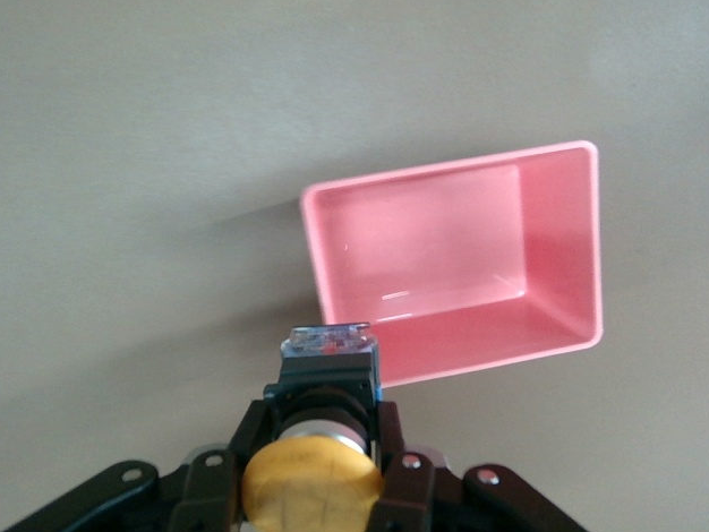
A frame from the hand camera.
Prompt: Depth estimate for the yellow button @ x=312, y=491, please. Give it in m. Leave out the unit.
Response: 0.110

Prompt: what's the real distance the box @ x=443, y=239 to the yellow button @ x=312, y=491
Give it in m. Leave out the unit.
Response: 0.205

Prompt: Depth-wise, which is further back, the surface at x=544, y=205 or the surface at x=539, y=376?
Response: surface at x=539, y=376

